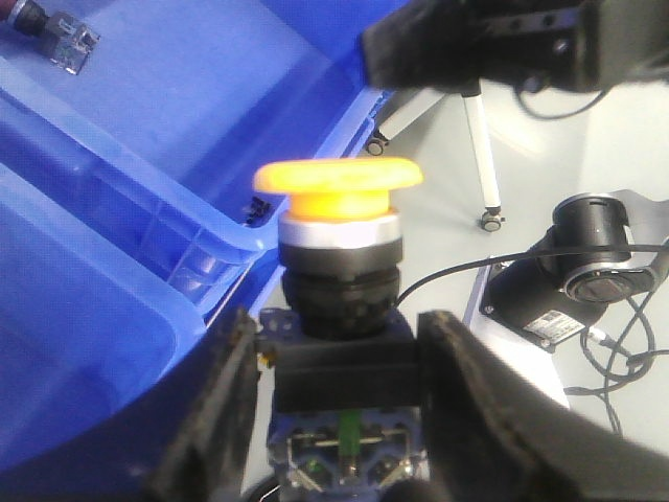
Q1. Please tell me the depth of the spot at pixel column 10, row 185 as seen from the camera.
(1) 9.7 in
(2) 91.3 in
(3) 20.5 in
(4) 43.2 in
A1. 1

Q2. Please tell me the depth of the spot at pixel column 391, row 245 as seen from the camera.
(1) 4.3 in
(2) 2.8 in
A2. 1

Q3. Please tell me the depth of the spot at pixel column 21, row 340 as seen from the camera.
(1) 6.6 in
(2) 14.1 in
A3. 2

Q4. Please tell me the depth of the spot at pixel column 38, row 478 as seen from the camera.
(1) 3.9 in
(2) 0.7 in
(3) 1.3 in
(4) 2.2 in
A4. 4

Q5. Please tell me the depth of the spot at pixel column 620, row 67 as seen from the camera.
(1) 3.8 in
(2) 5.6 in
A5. 2

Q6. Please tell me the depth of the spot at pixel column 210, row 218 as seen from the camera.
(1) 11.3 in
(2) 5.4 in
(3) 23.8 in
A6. 1

